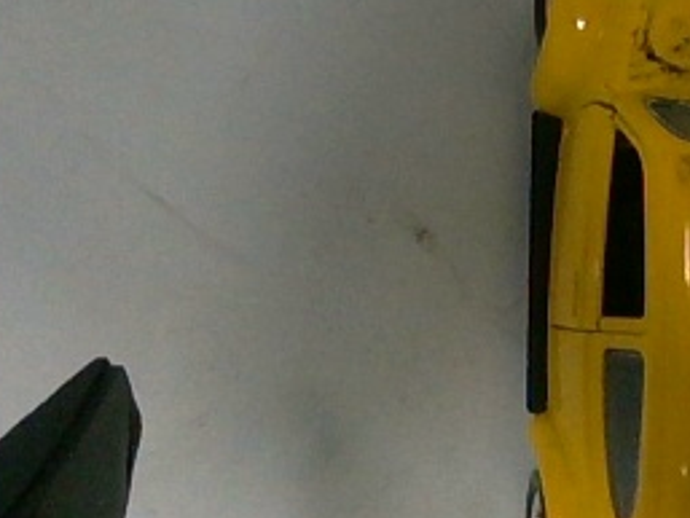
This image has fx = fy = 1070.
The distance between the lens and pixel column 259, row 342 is 5.4 inches.
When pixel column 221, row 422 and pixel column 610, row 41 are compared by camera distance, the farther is pixel column 221, row 422.
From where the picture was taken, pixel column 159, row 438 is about 5.4 inches away.
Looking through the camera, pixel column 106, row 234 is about 5.4 inches away.
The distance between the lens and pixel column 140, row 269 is 5.4 inches.
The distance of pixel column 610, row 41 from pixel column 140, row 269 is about 2.5 inches.
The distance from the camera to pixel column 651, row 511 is 3.9 inches.
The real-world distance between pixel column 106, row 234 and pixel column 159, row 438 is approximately 1.0 inches.
